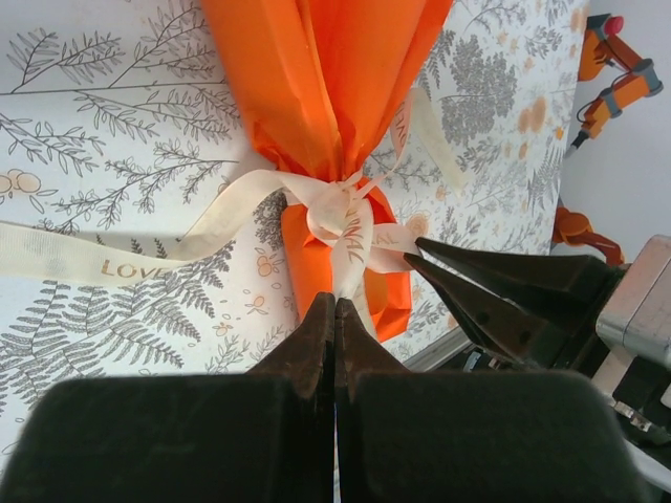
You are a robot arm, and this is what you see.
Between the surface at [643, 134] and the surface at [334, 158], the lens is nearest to the surface at [334, 158].
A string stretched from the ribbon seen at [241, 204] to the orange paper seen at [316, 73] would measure 0.095 m.
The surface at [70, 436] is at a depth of 0.031 m.
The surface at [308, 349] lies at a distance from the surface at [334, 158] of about 0.177 m.
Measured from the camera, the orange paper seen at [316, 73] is 0.219 m away.
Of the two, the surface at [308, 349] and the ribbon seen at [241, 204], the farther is the ribbon seen at [241, 204].
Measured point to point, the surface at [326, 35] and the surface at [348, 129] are 0.054 m apart.
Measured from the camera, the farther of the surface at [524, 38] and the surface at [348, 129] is the surface at [524, 38].
